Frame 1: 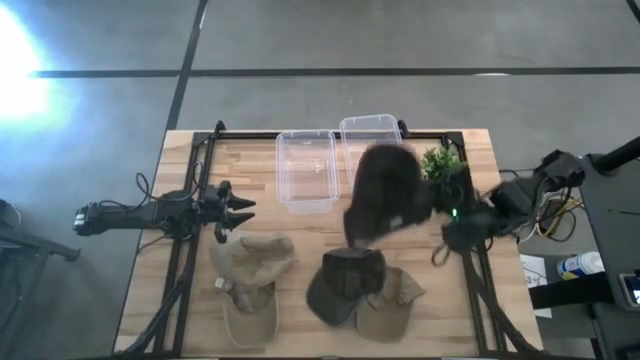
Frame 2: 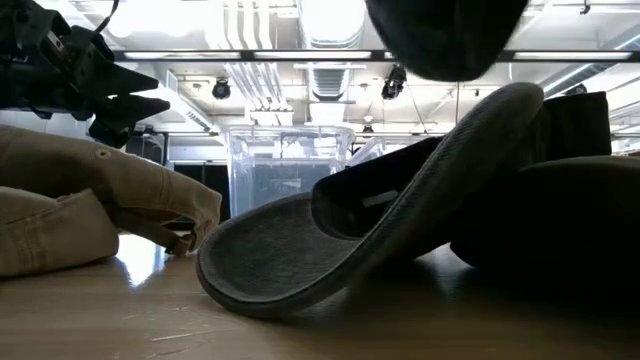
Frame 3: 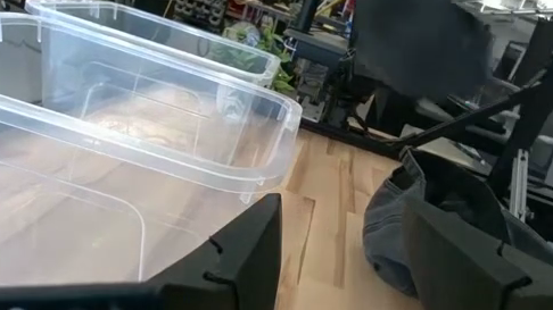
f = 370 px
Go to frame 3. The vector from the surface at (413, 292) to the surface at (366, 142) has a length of forty-three centimetres.
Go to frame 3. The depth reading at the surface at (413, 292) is thirty-seven centimetres.
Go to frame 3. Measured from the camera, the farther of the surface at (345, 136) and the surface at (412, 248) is the surface at (345, 136).
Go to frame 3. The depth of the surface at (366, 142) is seventy-six centimetres.
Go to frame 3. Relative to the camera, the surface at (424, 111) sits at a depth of one hundred seven centimetres.
